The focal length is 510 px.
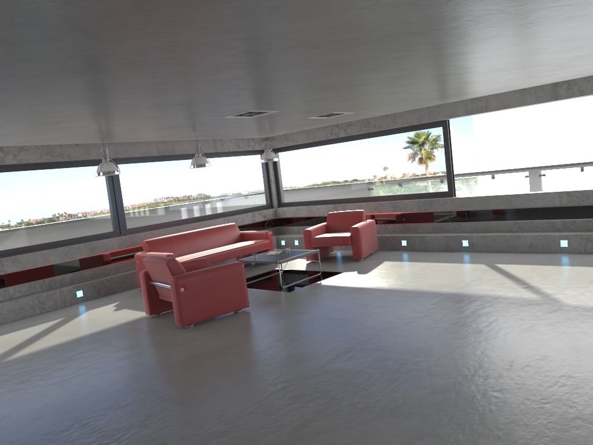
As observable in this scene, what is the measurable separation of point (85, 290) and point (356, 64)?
665 centimetres

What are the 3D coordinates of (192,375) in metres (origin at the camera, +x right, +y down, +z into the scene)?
(-0.98, 1.44, 4.84)

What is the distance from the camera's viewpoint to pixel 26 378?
5.30 metres

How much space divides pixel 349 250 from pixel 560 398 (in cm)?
761

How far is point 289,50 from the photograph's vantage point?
3.68 meters

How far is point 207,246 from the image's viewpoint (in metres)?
10.2

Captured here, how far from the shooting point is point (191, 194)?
36.9 feet

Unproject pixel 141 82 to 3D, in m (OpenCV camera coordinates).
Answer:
(-1.26, -1.13, 4.17)

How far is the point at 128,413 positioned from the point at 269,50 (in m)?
3.04

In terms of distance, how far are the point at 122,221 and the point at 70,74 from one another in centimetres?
661

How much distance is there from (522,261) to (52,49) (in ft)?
23.8

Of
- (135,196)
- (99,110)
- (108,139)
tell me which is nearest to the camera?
(99,110)

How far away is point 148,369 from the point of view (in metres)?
5.14

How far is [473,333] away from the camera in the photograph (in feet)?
16.7

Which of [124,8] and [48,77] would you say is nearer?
[124,8]

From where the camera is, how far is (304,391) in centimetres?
419

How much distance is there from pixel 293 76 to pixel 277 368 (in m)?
2.68

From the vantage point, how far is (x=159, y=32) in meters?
2.91

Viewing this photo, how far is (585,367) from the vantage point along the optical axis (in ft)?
13.2

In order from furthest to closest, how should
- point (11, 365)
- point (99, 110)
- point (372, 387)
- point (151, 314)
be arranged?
point (151, 314) > point (11, 365) > point (99, 110) > point (372, 387)

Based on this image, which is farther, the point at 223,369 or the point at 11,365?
the point at 11,365

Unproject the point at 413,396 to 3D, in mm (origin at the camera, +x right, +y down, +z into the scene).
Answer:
(884, 1312, 3873)
